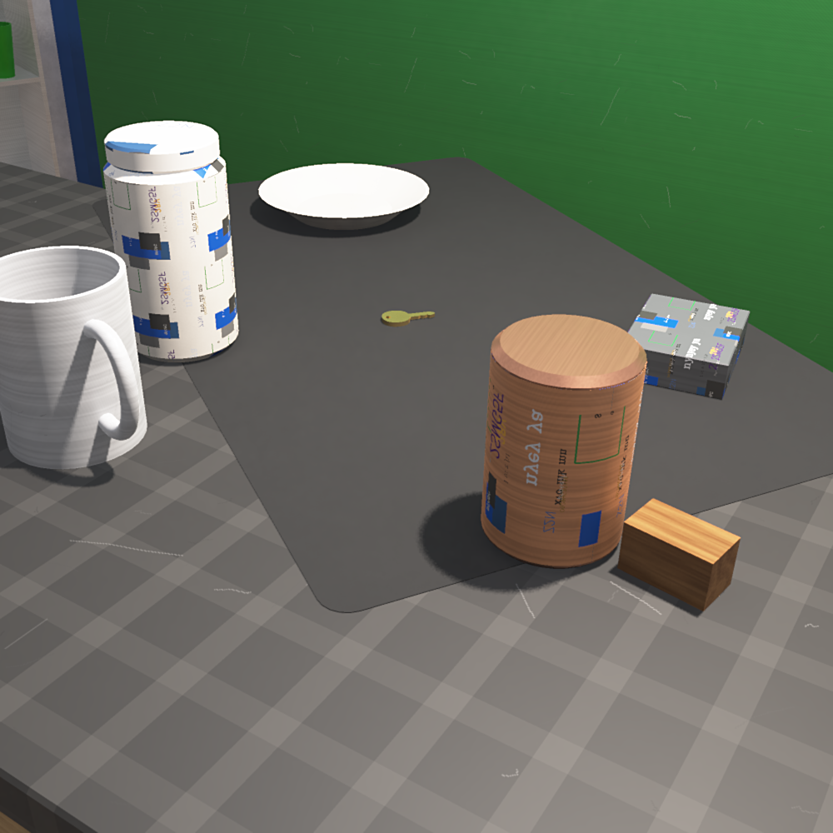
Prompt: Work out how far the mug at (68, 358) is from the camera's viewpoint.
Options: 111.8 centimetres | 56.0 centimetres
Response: 56.0 centimetres

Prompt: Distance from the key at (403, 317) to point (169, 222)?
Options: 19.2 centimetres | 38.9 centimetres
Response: 19.2 centimetres

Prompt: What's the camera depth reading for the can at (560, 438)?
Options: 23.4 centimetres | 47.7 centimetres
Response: 47.7 centimetres

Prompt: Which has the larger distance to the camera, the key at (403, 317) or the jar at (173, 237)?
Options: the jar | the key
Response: the key

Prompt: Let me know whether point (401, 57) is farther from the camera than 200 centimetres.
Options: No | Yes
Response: No

